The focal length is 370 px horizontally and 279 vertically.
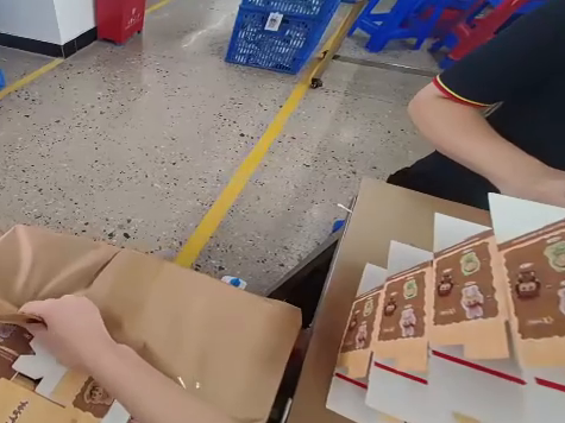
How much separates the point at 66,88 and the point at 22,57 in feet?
1.190

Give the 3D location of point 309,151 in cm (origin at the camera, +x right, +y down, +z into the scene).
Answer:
(11.4, -37.6, 195.4)

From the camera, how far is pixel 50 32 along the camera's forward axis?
1594mm

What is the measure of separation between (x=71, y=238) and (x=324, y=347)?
34.2 cm

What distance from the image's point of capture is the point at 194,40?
7.913 feet

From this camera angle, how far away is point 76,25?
1.768 m

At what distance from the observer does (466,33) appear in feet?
9.073

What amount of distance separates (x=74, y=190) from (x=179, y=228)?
1.536ft

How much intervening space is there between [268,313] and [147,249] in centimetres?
90.5

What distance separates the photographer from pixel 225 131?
6.026ft

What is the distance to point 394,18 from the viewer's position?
108.63 inches

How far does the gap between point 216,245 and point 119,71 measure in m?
1.506

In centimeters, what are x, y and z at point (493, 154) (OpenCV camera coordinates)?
(30.2, -12.2, 75.5)

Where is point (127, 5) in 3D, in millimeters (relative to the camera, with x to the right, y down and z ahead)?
(-801, -1540, 1852)

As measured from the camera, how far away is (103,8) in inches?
72.12

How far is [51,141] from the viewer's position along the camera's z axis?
1.413 metres

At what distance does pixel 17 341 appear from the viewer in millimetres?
325
